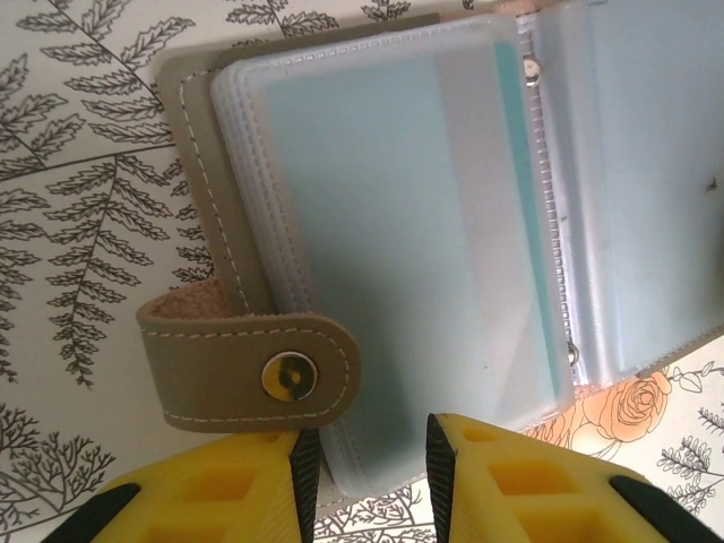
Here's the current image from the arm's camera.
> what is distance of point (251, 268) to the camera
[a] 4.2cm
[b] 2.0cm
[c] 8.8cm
[c] 8.8cm
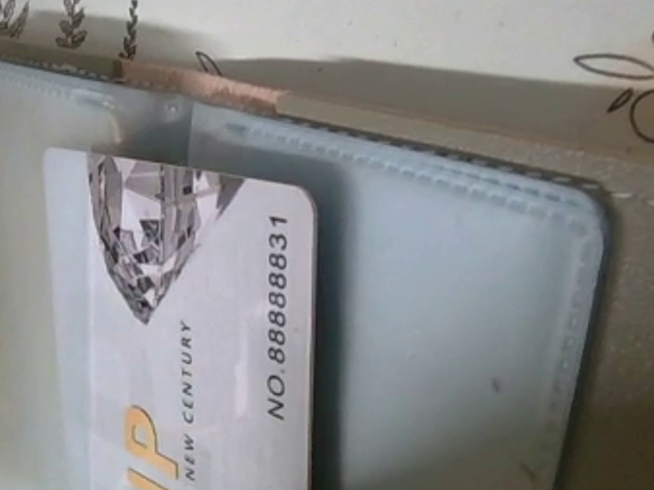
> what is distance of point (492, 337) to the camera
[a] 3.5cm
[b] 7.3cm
[b] 7.3cm
